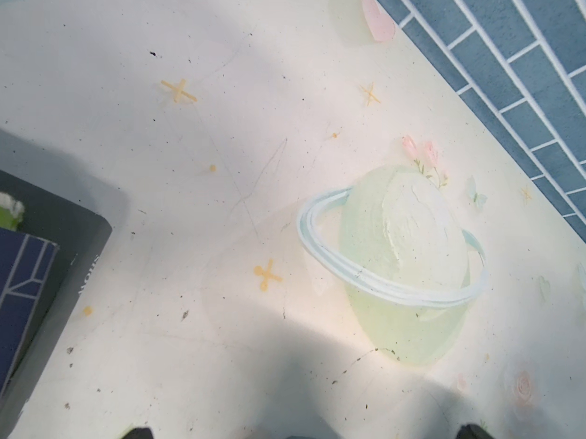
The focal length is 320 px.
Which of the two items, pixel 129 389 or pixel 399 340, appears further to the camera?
pixel 399 340

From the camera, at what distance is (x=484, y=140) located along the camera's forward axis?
44.7 centimetres

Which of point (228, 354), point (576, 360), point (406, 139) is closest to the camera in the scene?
point (228, 354)

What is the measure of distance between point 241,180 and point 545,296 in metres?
0.482

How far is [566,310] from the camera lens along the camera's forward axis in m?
0.475

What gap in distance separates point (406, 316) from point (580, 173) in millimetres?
430

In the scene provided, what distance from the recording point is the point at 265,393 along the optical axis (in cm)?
21.2

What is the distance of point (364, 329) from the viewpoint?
266 millimetres

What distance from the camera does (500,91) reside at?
1.422 feet

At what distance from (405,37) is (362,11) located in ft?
0.223

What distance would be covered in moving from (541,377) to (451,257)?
22.6 cm

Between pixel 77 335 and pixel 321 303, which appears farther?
pixel 321 303

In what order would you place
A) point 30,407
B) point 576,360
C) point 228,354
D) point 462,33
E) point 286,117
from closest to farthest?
point 30,407
point 228,354
point 286,117
point 462,33
point 576,360

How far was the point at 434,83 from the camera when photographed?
1.347 feet

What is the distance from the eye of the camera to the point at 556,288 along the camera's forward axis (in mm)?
471

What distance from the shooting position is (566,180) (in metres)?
0.511

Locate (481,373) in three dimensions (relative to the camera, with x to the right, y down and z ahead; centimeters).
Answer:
(21.3, 16.3, 33.3)

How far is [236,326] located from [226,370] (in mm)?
27

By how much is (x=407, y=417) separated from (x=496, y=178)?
33.5 cm

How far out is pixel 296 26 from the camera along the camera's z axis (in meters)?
0.309

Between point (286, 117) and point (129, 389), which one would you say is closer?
point (129, 389)

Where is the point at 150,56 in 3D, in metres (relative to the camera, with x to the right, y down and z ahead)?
(-0.097, -0.103, 0.231)

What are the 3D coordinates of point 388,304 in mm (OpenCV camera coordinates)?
(89, 75, 287)
